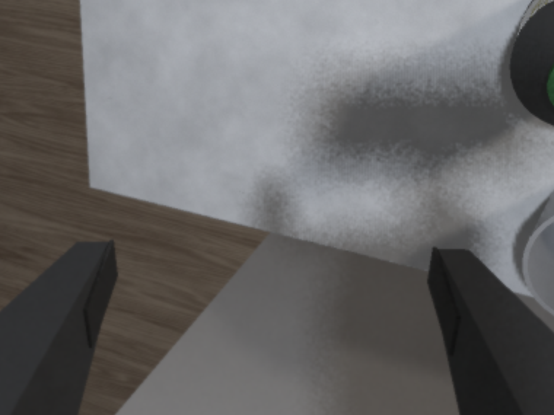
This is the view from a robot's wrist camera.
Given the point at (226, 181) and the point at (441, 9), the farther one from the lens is the point at (226, 181).
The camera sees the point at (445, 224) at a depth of 51.6 cm.
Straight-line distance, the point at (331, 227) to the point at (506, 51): 19.0 cm.
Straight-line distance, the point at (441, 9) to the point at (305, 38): 9.8 cm.
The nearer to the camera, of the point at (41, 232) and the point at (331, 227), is the point at (331, 227).
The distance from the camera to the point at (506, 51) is 45.0 cm.
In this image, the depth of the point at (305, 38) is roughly 49.6 cm.
